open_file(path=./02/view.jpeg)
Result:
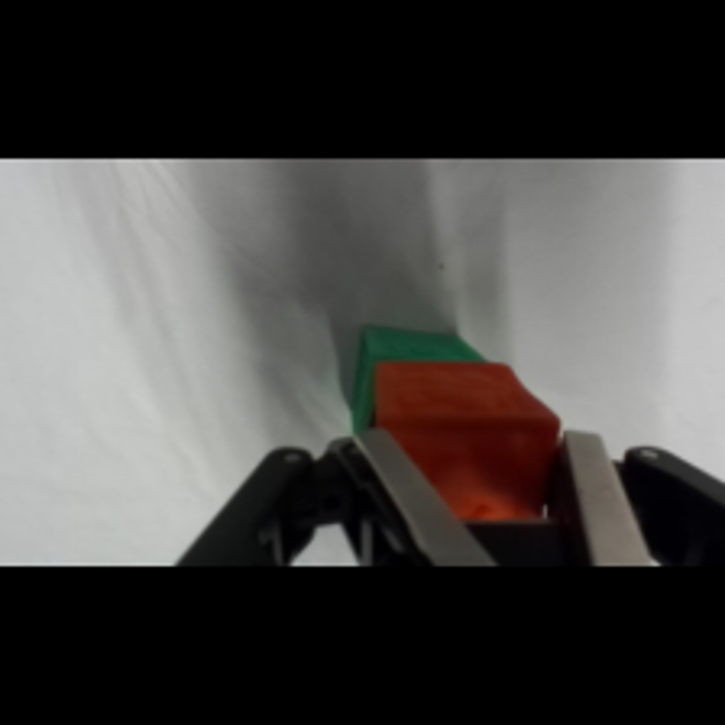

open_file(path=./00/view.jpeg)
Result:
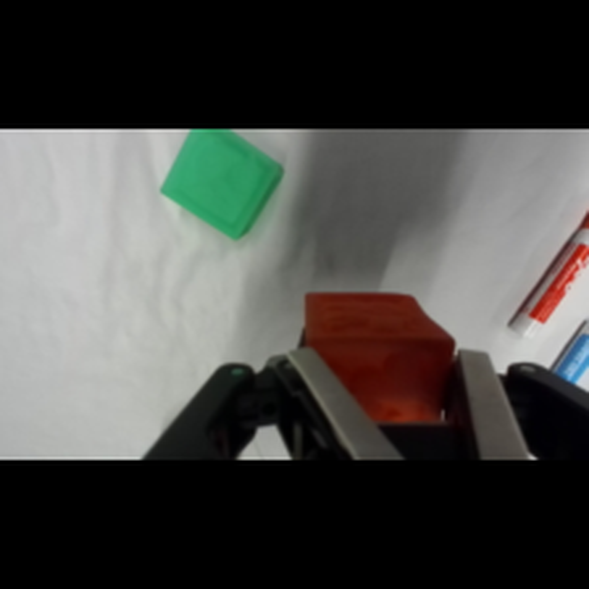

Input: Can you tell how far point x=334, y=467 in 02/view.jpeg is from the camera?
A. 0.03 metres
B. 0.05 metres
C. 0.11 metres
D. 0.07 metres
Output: C.
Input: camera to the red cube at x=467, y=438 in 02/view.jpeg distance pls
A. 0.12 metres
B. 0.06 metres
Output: A.
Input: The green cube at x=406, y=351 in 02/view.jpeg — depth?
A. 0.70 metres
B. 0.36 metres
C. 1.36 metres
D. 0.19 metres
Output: D.
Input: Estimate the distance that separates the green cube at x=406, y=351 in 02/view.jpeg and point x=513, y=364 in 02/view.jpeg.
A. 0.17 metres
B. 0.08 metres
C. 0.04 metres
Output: B.
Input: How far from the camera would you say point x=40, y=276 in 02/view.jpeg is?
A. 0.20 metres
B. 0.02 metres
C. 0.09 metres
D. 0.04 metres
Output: A.
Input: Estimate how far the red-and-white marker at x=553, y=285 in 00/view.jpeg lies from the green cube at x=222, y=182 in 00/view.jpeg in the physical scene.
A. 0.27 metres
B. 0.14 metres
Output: A.
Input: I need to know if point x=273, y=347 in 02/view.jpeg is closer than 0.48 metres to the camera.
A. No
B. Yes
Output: B.
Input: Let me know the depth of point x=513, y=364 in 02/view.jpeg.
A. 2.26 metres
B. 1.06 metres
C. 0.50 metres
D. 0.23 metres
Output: D.
